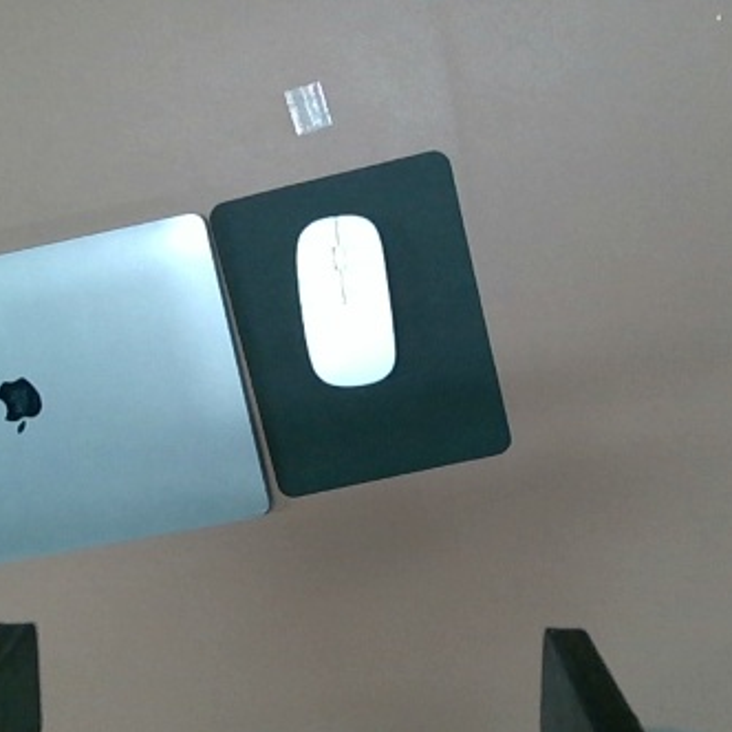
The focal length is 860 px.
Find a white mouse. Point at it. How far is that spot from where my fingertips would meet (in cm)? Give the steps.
Where the fingertips would meet: at (292, 647), depth ≈ 16.4 cm
White mouse: at (342, 272), depth ≈ 56.8 cm
Ahead = object depth − fingertip depth = 56.8 − 16.4 = 40.4 cm
Right of the fingertips ≈ 0.8 cm
Down from the fingertips ≈ -9.7 cm
Total distance = √(ahead² + right² + down²) = √(40.4² + 0.8² + (-9.7)²) = 41.6 cm
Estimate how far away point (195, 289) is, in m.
0.567
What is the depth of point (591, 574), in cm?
58.6
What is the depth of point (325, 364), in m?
0.577
